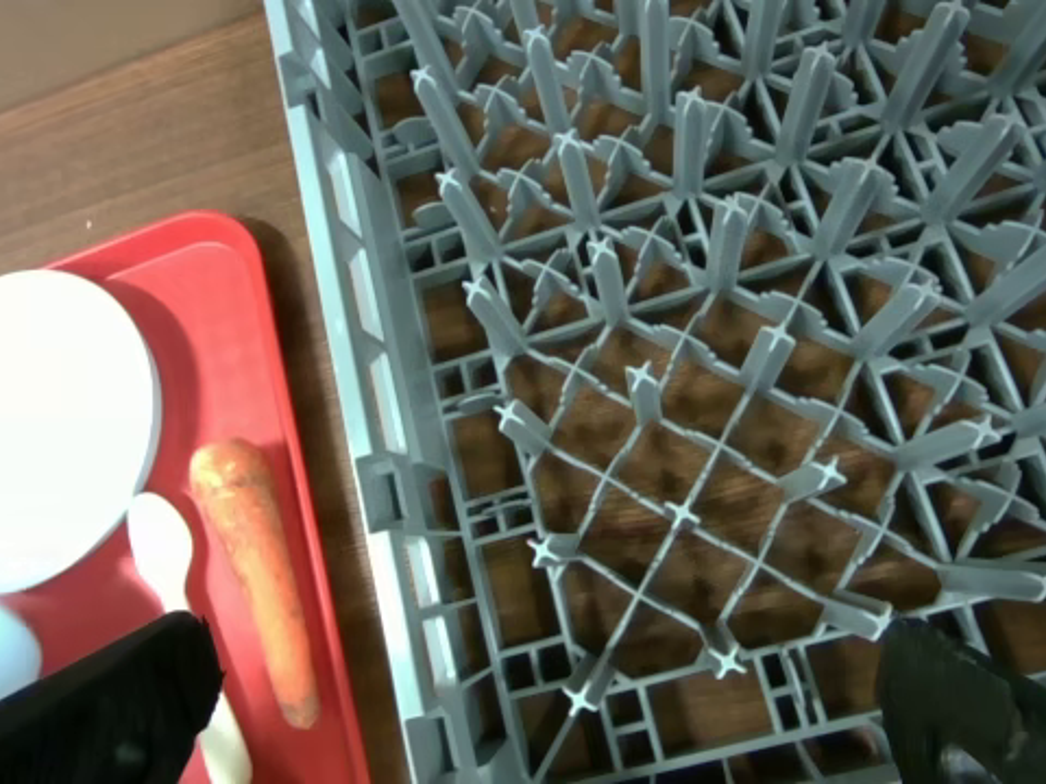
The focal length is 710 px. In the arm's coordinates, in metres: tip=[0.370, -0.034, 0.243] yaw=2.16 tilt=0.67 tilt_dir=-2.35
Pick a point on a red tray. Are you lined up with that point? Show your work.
Red tray: at (179, 271)
Going straight down, the gripper lands at: (622, 583)
Offset right in the image ~ -0.259 m
Offset up in the image ~ 0.173 m
Image right, in the arm's axes = (cos(yaw), sin(yaw)) = (cos(2.16), sin(2.16)) = (-0.556, 0.831)
Image up, in the arm's axes = (-sin(yaw), cos(yaw)) = (-0.831, -0.556)
Move = offset right * image right + offset up * image up = -0.259 * (-0.556, 0.831) + 0.173 * (-0.831, -0.556) = (0.000, -0.311) m
Target = tip + move = (0.370, -0.034) + (0.000, -0.311) = (0.370, -0.345) m
Length of the move = sqrt(0.000**2 + (-0.311)**2) = 0.311 m
Lined up (within 0.02 m)? 0.311 >= 0.02, so no
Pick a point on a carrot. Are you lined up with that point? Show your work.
Carrot: at (232, 478)
Going straight down, the gripper lands at: (622, 583)
Offset right in the image ~ -0.187 m
Offset up in the image ~ 0.047 m
Image right, in the arm's axes = (cos(yaw), sin(yaw)) = (cos(2.16), sin(2.16)) = (-0.556, 0.831)
Image up, in the arm's axes = (-sin(yaw), cos(yaw)) = (-0.831, -0.556)
Move = offset right * image right + offset up * image up = -0.187 * (-0.556, 0.831) + 0.047 * (-0.831, -0.556) = (0.065, -0.182) m
Target = tip + move = (0.370, -0.034) + (0.065, -0.182) = (0.435, -0.216) m
Length of the move = sqrt(0.065**2 + (-0.182)**2) = 0.193 m
Lined up (within 0.02 m)? 0.193 >= 0.02, so no
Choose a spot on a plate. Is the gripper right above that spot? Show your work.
Plate: at (18, 414)
Going straight down, the gripper lands at: (622, 583)
Offset right in the image ~ -0.352 m
Offset up in the image ~ 0.089 m
Image right, in the arm's axes = (cos(yaw), sin(yaw)) = (cos(2.16), sin(2.16)) = (-0.556, 0.831)
Image up, in the arm's axes = (-sin(yaw), cos(yaw)) = (-0.831, -0.556)
Move = offset right * image right + offset up * image up = -0.352 * (-0.556, 0.831) + 0.089 * (-0.831, -0.556) = (0.122, -0.342) m
Target = tip + move = (0.370, -0.034) + (0.122, -0.342) = (0.492, -0.376) m
Length of the move = sqrt(0.122**2 + (-0.342)**2) = 0.363 m
Lined up (within 0.02 m)? 0.363 >= 0.02, so no
